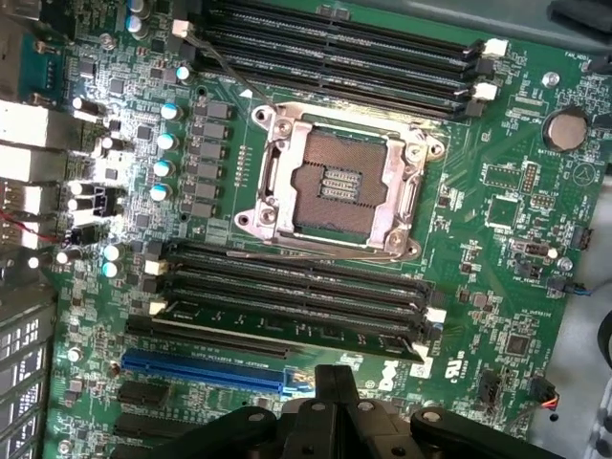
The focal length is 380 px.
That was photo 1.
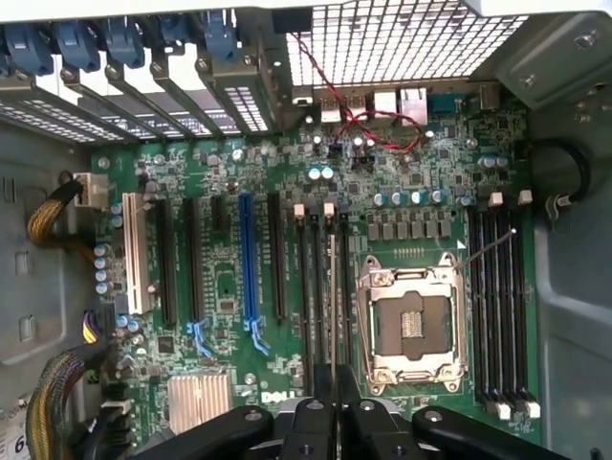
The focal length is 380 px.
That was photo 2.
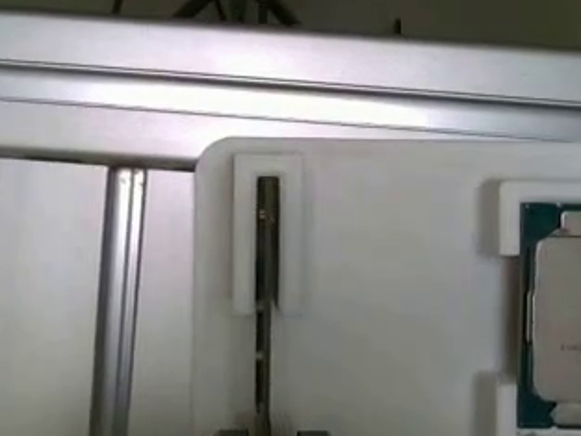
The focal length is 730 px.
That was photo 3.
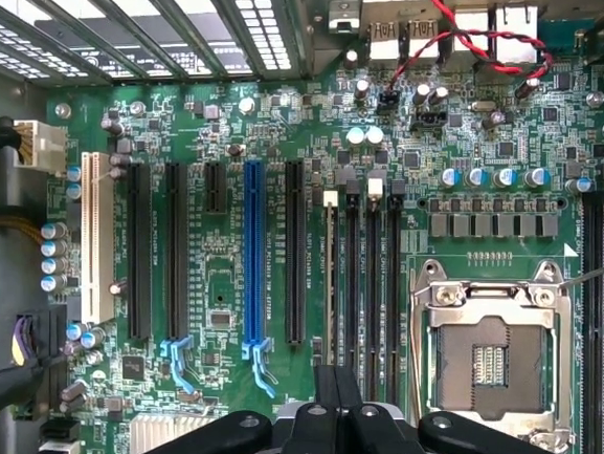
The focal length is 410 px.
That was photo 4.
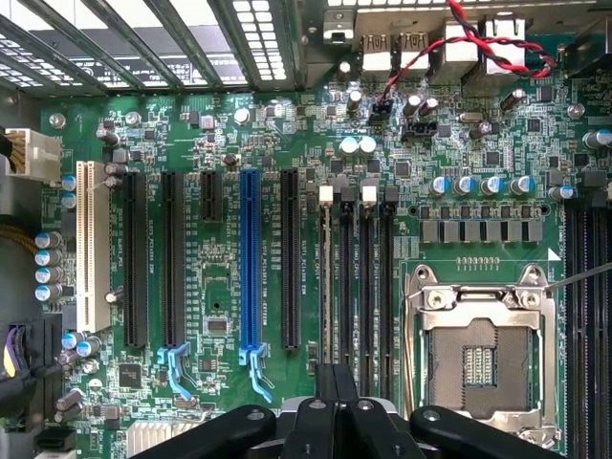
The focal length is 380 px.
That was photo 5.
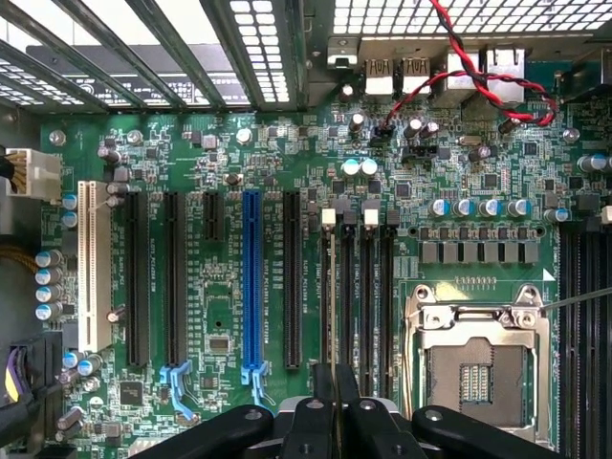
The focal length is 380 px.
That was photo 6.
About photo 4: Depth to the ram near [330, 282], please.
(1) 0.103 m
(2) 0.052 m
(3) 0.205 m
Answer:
(3) 0.205 m
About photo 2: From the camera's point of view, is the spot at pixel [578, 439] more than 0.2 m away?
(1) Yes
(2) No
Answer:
(1) Yes
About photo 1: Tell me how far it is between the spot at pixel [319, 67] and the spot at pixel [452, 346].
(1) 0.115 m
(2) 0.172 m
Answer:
(2) 0.172 m
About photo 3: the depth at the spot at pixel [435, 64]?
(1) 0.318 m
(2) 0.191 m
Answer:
(2) 0.191 m
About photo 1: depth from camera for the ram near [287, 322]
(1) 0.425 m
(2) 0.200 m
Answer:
(2) 0.200 m
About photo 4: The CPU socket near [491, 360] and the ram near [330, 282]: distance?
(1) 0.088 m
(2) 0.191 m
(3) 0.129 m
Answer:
(1) 0.088 m
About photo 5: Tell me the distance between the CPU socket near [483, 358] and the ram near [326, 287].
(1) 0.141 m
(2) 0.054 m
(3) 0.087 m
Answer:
(3) 0.087 m
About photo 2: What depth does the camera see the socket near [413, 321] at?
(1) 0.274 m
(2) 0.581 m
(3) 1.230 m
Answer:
(1) 0.274 m
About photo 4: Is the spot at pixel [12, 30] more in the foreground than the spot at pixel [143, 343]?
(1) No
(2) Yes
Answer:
(2) Yes
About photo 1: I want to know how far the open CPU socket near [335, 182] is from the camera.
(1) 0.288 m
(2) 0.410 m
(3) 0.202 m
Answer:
(3) 0.202 m
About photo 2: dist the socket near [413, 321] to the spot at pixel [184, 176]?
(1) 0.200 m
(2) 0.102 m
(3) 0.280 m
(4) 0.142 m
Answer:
(1) 0.200 m
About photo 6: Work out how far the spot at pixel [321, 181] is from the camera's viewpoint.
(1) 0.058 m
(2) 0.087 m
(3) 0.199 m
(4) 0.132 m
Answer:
(3) 0.199 m
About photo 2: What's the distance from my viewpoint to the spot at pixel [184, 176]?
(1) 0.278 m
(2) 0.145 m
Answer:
(1) 0.278 m
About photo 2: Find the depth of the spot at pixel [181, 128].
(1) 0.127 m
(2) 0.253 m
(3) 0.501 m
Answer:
(2) 0.253 m
